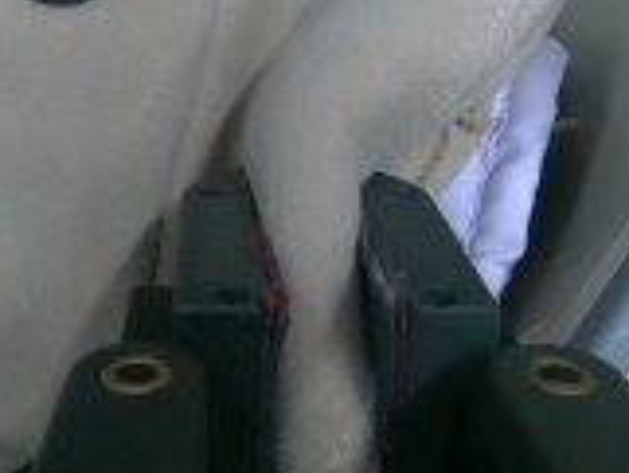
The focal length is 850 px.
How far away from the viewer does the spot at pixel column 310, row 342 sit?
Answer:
9 cm, roughly.
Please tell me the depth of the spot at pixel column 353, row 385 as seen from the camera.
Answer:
Around 9 cm.
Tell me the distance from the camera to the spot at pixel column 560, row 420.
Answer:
Looks like 7 cm.
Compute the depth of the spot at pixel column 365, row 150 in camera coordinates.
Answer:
Looks like 10 cm.
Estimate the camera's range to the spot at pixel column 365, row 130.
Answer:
Its depth is about 11 cm.
